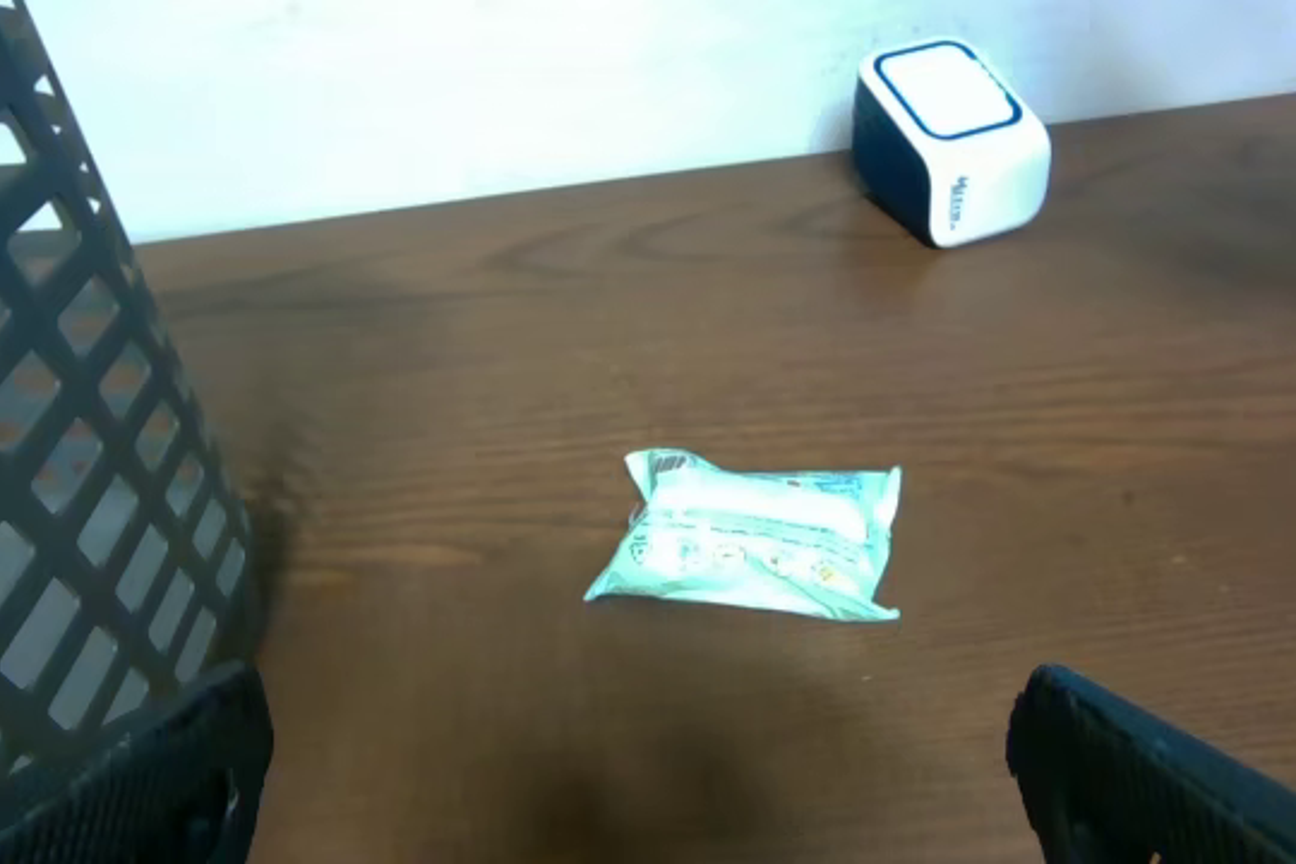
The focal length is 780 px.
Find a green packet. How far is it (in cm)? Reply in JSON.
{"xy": [759, 541], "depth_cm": 31.9}
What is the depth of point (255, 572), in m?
0.319
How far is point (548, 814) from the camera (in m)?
0.267
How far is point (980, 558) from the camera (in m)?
0.328
